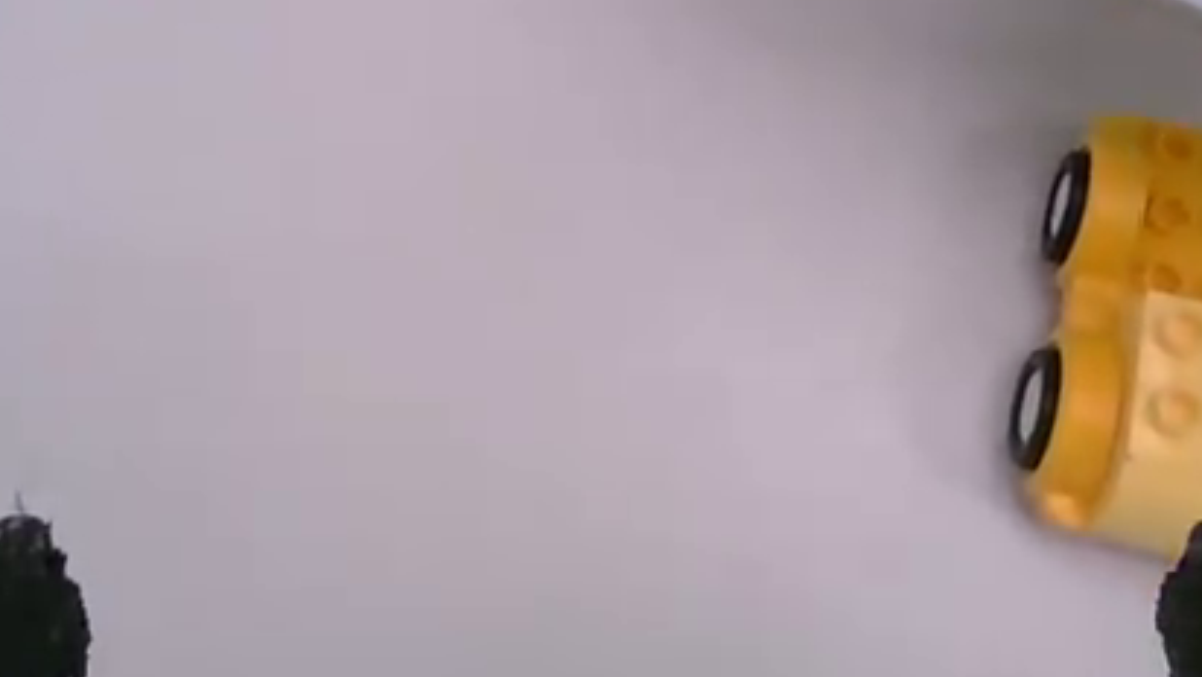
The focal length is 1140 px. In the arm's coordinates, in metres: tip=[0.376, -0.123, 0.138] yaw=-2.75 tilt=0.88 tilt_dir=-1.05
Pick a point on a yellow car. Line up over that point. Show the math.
Yellow car: pixel (1174, 409)
Spot straight below the gripper: (732, 642)
Gap right in the image: about 0.089 m
Gap up in the image: about 0.041 m
Image right, in the arm's axes = (cos(yaw), sin(yaw)) = (cos(-2.75), sin(-2.75)) = (-0.924, -0.382)
Image up, in the arm's axes = (-sin(yaw), cos(yaw)) = (0.382, -0.924)
Move = gap right * image right + gap up * image up = 0.089 * (-0.924, -0.382) + 0.041 * (0.382, -0.924) = (-0.067, -0.072) m
Target = tip + move = (0.376, -0.123) + (-0.067, -0.072) = (0.309, -0.195) m
Distance to move = sqrt((-0.067)^2 + (-0.072)^2) = 0.098 m
Already lined up (within 0.02 m)? 0.098 >= 0.02, so no
